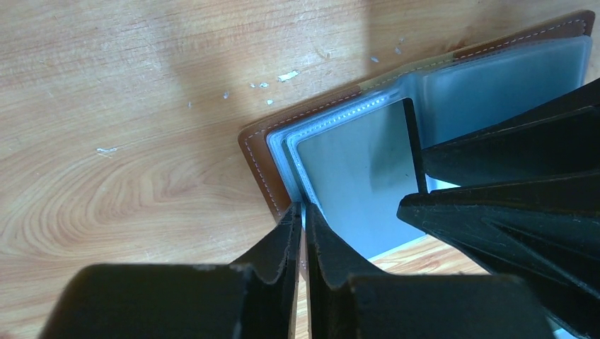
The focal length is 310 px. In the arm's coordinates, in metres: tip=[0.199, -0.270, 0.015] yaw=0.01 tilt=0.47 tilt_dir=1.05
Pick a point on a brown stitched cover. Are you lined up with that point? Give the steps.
Brown stitched cover: pixel (572, 25)
Spot straight below the gripper: (297, 197)
Gap right in the image ≈ 0.133 m
Gap up in the image ≈ 0.083 m
Image right, in the arm's axes = (cos(yaw), sin(yaw)) = (cos(0.01), sin(0.01)) = (1.000, 0.010)
Image up, in the arm's axes = (-sin(yaw), cos(yaw)) = (-0.010, 1.000)
Move = gap right × image right + gap up × image up = 0.133 × (1.000, 0.010) + 0.083 × (-0.010, 1.000) = (0.132, 0.084) m
Goal = tip + move = (0.199, -0.270) + (0.132, 0.084) = (0.331, -0.186) m
Distance to move = √(0.132² + 0.084²) = 0.156 m
Lined up (within 0.02 m)? 0.156 ≥ 0.02, so no
